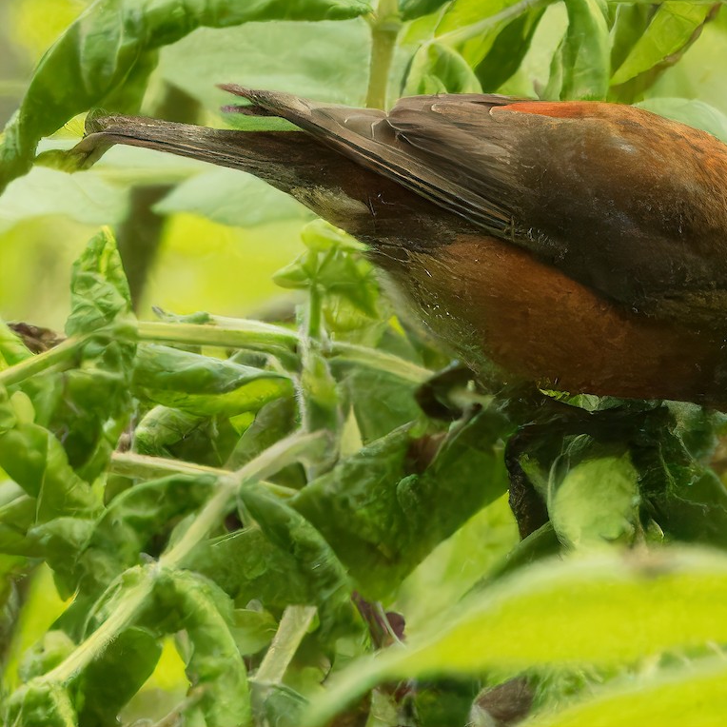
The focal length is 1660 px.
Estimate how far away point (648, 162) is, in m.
0.302
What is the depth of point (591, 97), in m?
0.311
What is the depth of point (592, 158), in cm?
30.3
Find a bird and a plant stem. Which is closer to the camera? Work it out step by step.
Bird: at (613, 269), depth ≈ 30.4 cm
Plant stem: at (178, 551), depth ≈ 27.3 cm
Depths: 27.3 < 30.4
Closer to the camera: plant stem
